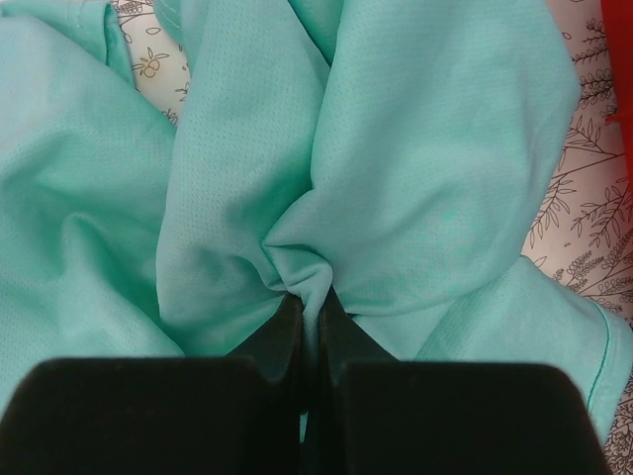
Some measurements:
camera-to-point at 88,86 distance	6 in
Euclidean distance the point at 529,195 to the point at 265,107	4 in
the point at 265,107 camera distance	5 in
distance from the point at 527,328 to the point at 46,286	8 in
the point at 340,216 compared to the point at 46,286, nearer	the point at 340,216
real distance the point at 88,86 to the point at 30,75	1 in
camera-to-point at 527,328 distance	6 in
